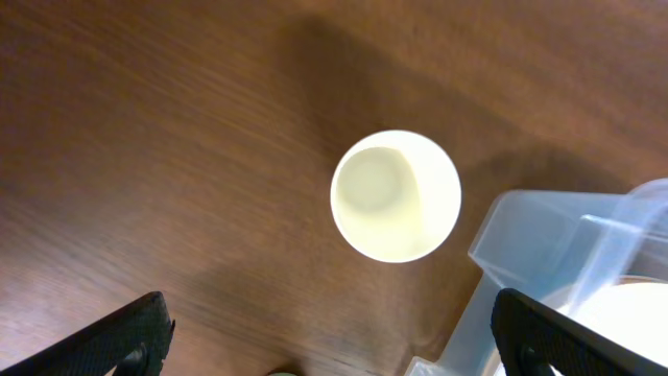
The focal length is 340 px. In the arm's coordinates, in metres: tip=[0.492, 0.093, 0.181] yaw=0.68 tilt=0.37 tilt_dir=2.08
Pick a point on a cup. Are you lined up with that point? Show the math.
Cup: at (395, 193)
Where the gripper would land: (318, 210)
Gap right in the image ~ 0.062 m
Gap up in the image ~ 0.015 m
Image right, in the arm's axes = (cos(yaw), sin(yaw)) = (cos(0.68), sin(0.68)) = (0.778, 0.629)
Image up, in the arm's axes = (-sin(yaw), cos(yaw)) = (-0.629, 0.778)
Move = gap right * image right + gap up * image up = 0.062 * (0.778, 0.629) + 0.015 * (-0.629, 0.778) = (0.039, 0.051) m
Target = tip + move = (0.492, 0.093) + (0.039, 0.051) = (0.531, 0.144) m
Length of the move = sqrt(0.039**2 + 0.051**2) = 0.064 m
Lined up (within 0.02 m)? 0.064 >= 0.02, so no
